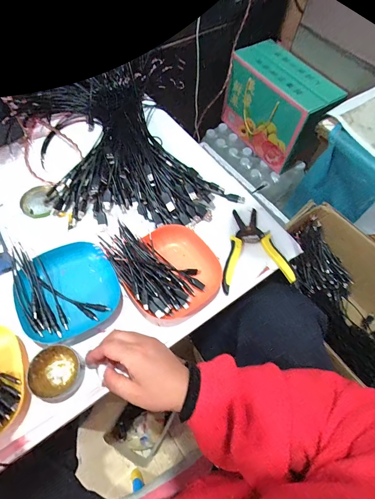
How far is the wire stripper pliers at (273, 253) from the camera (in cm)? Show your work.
Edge pixels: (233, 210), (294, 282)
Physical size parallel to the image plane ≈ 16.0 cm
Size in the image = √((294 − 233)² + (282 − 210)²) = 94 px
Focal length ≈ 280 px
Distance = focal length × physical size ÷ size in the image = 280 × 16.0 ÷ 94 = 47.7 cm
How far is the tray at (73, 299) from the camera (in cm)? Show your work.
Edge pixels: (13, 293), (121, 293)
Physical size parallel to the image plane ≈ 16.1 cm
Size in the image = 121 − 13 = 108 px
Distance = focal length × physical size ÷ size in the image = 280 × 16.1 ÷ 108 = 41.7 cm
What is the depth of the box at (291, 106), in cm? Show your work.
Edge pixels: (231, 71), (314, 137)
Physical size parallel to the image plane ≈ 33.4 cm
Size in the image = √((314 − 231)² + (137 − 71)²) = 106 px
Distance = focal length × physical size ÷ size in the image = 280 × 33.4 ÷ 106 = 88.2 cm
